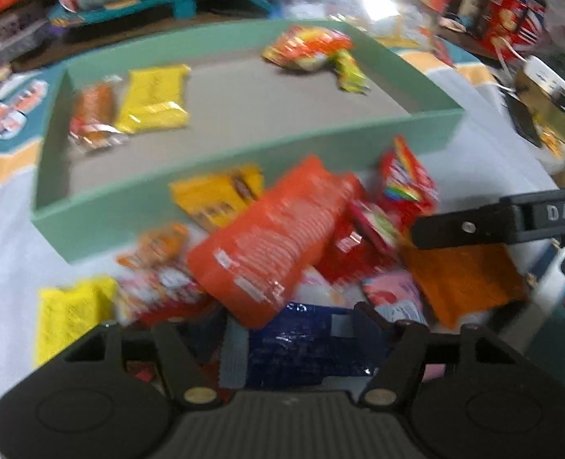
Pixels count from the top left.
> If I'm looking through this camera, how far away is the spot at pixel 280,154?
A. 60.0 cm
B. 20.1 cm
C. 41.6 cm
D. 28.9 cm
B.
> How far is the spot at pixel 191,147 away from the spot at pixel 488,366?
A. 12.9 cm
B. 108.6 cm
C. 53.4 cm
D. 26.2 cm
D.
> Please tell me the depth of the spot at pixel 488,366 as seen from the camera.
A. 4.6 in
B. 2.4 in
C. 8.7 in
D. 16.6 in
B.
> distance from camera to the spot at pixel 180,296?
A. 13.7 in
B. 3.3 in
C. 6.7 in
C.
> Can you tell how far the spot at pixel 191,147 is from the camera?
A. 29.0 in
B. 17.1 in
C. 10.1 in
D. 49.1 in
C.
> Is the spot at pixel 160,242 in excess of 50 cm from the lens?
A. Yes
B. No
B.
